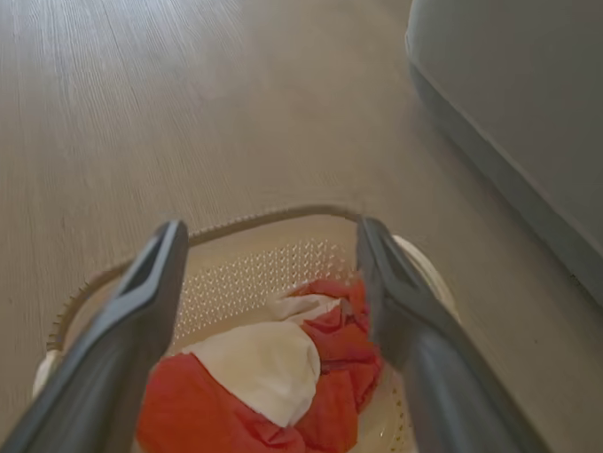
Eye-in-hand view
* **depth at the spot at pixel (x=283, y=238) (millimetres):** 428
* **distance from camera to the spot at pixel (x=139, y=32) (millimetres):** 798
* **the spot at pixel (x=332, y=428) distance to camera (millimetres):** 401
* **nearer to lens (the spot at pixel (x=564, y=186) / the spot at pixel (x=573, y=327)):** spot at pixel (x=564, y=186)
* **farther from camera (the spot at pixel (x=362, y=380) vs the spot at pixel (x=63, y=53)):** spot at pixel (x=63, y=53)
